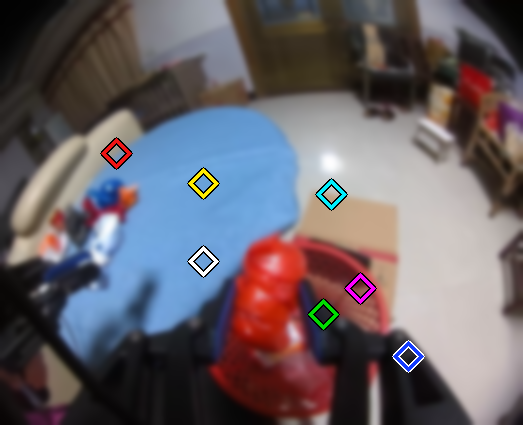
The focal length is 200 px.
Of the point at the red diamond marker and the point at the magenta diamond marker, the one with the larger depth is the point at the red diamond marker.
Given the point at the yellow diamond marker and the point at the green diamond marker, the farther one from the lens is the point at the yellow diamond marker.
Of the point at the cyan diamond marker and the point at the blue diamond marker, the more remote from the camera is the point at the cyan diamond marker.
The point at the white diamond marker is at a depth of 23.6 cm.
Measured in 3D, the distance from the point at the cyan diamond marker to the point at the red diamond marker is 98.7 cm.
